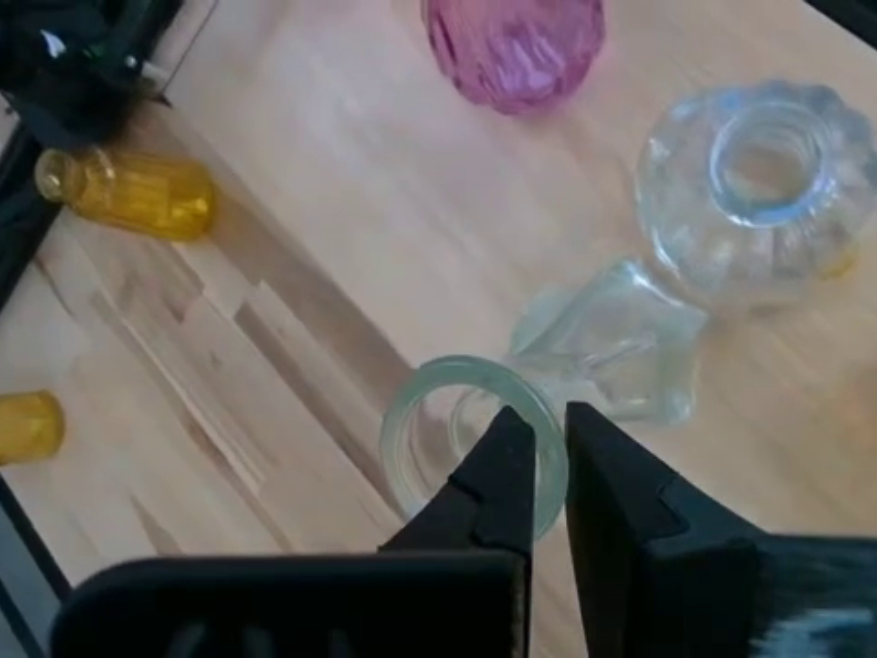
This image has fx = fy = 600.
Which way would a fan aimed from the yellow vase @ column 143, row 192 at the pink vase @ column 517, row 46 push the air, right or left as seen by the camera?
right
Is it correct to say that the yellow vase @ column 143, row 192 sits nearer to the camera than the pink vase @ column 517, row 46?
no
From the camera's view, which way should the yellow vase @ column 143, row 192 not be slid if it is meant to get closer to the pink vase @ column 517, row 46 sideways: right or left?
left
